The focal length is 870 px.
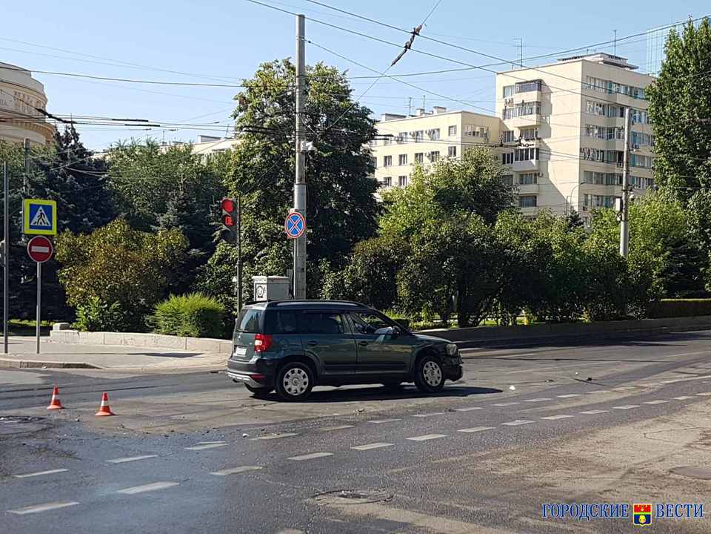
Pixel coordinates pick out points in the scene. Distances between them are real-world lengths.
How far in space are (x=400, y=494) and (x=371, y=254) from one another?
23.0 m

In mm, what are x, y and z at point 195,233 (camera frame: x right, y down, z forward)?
(-8825, -1855, 48031)

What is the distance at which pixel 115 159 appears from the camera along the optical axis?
254ft

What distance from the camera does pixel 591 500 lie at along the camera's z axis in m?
7.77

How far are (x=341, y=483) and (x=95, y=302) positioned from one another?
24.3 metres

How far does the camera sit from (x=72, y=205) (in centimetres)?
4475

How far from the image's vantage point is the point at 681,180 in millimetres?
60156

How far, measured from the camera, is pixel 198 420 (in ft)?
41.3

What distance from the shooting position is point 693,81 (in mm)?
58719

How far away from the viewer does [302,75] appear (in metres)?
25.7

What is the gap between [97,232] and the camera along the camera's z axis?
3288cm

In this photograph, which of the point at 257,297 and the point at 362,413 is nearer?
the point at 362,413

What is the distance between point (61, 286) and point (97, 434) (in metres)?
33.1

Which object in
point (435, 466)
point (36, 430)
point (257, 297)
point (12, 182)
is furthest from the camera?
point (12, 182)

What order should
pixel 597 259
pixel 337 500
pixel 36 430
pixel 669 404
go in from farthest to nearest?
pixel 597 259, pixel 669 404, pixel 36 430, pixel 337 500

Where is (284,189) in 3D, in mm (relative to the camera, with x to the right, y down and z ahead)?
(-3037, -3323, 37469)

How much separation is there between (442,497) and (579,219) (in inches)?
2690

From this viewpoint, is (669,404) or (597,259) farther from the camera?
(597,259)

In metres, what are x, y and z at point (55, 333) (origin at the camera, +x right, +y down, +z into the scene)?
(-10.43, 2.30, 30.30)

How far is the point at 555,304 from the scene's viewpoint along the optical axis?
1463 inches

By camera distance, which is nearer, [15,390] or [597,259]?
[15,390]

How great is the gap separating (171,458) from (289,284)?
16203mm

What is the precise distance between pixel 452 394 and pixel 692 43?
168 ft
